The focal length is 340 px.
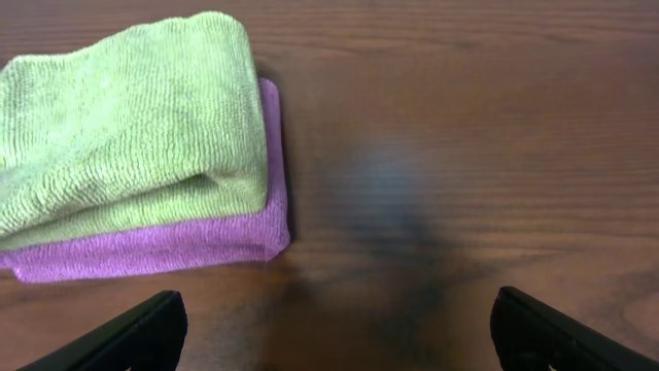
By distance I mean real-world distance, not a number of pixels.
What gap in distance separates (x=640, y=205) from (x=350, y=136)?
0.185m

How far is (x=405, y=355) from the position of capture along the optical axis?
16.5 centimetres

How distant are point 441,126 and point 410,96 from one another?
3.5 centimetres

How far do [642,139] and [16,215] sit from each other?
0.354m

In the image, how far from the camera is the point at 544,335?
0.235 feet

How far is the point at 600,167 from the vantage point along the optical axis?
218 millimetres

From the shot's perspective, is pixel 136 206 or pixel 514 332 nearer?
pixel 514 332

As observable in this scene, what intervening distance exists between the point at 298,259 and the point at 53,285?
0.138 metres

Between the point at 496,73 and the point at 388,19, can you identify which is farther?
the point at 388,19

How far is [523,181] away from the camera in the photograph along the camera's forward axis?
21.4 cm

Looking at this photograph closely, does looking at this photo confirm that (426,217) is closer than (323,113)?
Yes

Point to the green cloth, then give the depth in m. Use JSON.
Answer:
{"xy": [125, 124], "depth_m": 0.140}

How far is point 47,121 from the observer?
0.167 meters

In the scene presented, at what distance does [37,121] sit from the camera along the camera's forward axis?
16.7cm

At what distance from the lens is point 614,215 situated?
200 mm

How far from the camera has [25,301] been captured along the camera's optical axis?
18.2 cm

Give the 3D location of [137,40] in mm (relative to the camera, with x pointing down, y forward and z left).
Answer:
(-76, 173, 102)

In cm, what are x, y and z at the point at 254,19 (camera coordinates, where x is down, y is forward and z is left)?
(-15.6, 31.0, 7.2)
